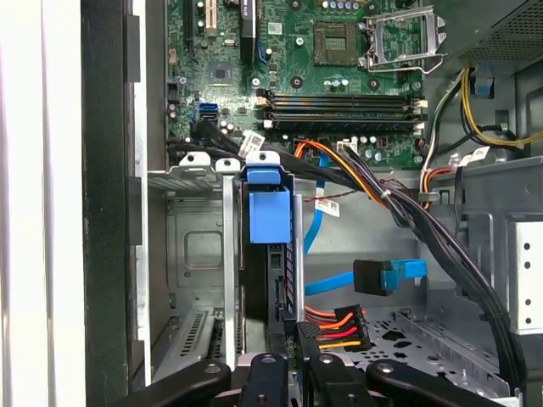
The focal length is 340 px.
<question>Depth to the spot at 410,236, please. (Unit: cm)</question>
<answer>~34.5 cm</answer>
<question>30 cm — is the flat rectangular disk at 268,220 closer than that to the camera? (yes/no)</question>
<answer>Yes</answer>
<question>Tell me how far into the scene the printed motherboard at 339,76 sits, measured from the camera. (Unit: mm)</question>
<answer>~323 mm</answer>
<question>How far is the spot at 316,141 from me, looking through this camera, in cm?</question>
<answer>~30.4 cm</answer>
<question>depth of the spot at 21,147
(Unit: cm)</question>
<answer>~31.4 cm</answer>
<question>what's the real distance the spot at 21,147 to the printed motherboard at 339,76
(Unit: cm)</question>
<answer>~31.0 cm</answer>
